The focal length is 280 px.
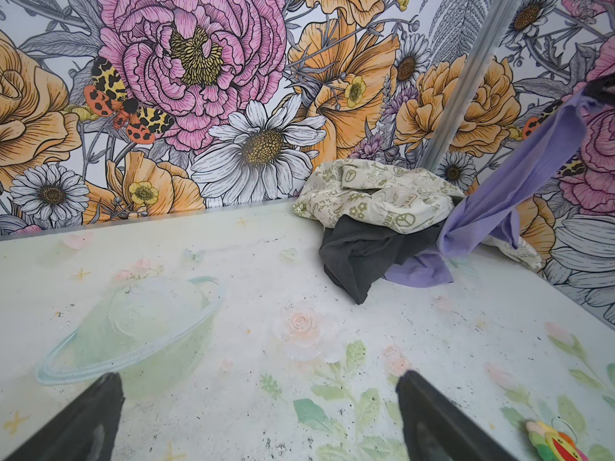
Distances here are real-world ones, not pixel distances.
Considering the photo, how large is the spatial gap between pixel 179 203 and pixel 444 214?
571 mm

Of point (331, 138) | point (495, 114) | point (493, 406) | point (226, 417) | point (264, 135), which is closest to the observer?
point (226, 417)

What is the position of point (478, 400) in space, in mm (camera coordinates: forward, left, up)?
(448, -235, -225)

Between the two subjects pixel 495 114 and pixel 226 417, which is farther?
pixel 495 114

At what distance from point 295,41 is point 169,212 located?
1.449 feet

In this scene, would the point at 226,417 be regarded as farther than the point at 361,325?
No

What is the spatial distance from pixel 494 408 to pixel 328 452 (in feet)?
0.830

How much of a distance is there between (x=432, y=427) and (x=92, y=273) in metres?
0.547

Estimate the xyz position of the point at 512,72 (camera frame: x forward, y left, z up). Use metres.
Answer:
(0.770, -0.481, 0.355)

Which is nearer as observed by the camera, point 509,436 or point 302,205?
point 509,436

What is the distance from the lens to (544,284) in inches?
27.14

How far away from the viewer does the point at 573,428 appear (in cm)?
45.5

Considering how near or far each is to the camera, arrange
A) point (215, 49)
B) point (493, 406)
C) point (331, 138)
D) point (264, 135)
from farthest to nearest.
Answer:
1. point (331, 138)
2. point (264, 135)
3. point (215, 49)
4. point (493, 406)

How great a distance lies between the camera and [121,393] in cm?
8.5

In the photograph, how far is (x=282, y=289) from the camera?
51.7 centimetres

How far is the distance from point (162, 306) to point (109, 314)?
7.8cm

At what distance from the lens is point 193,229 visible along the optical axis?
0.585 m

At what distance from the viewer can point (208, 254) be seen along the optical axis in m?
0.539

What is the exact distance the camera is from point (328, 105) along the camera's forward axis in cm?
68.8

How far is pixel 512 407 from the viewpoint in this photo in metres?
0.454

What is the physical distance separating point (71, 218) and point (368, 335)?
624 millimetres

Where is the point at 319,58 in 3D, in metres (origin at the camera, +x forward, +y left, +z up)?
(0.614, -0.021, 0.342)

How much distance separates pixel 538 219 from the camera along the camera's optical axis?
30.57 inches
